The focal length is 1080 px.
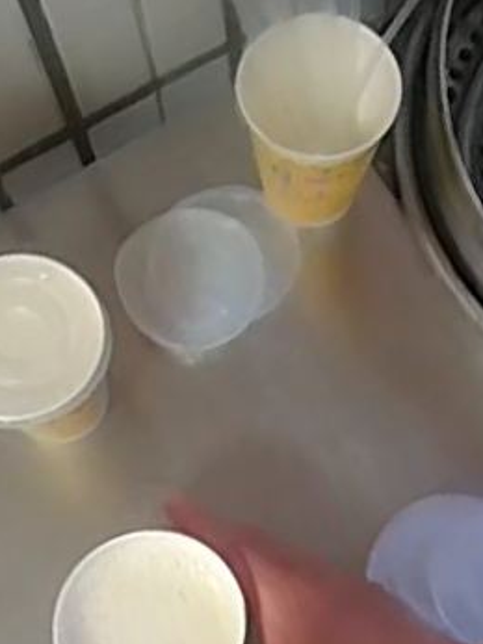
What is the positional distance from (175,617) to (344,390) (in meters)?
0.176

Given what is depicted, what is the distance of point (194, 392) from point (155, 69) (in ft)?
0.695

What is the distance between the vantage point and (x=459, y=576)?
0.522 metres

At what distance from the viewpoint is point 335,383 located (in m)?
0.577

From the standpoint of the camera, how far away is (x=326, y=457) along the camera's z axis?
1.835ft

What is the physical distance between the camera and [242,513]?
562 millimetres

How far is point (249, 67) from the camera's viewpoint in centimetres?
52.7

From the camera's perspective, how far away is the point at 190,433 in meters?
0.576

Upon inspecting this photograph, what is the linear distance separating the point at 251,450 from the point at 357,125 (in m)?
0.181

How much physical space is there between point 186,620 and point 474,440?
0.639 ft

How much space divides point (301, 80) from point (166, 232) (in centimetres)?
11.1

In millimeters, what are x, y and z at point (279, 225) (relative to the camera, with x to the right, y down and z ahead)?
(21, -52, 593)

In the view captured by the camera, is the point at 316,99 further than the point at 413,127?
No

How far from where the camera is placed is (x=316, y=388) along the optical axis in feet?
1.884

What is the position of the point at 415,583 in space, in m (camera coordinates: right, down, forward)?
(0.086, 0.129, 0.521)

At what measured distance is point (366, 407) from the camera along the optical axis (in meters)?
0.573

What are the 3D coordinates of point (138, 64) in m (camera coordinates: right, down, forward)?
(-0.060, -0.151, 0.649)

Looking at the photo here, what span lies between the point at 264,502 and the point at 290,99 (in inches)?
8.13

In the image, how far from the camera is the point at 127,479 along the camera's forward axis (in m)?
0.576
